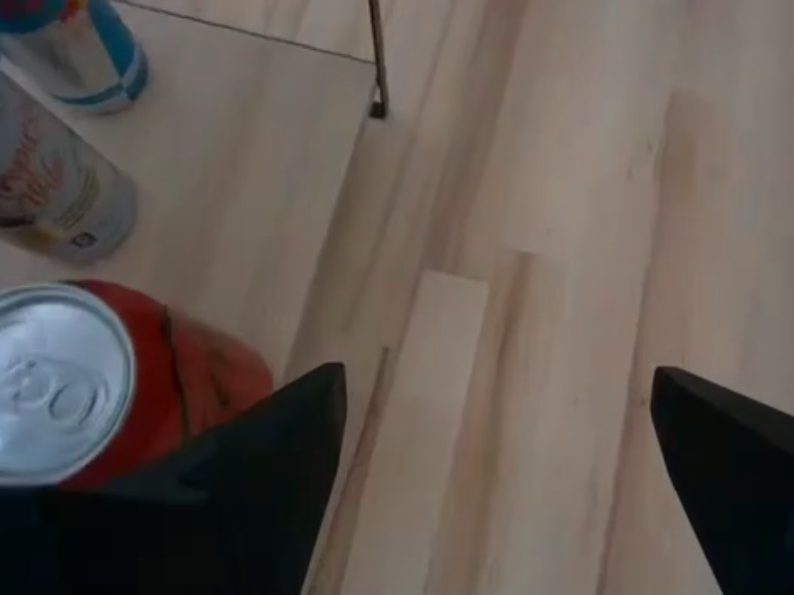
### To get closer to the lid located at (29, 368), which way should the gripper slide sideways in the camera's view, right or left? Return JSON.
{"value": "left"}

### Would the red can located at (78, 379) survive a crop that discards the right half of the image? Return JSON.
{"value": "yes"}

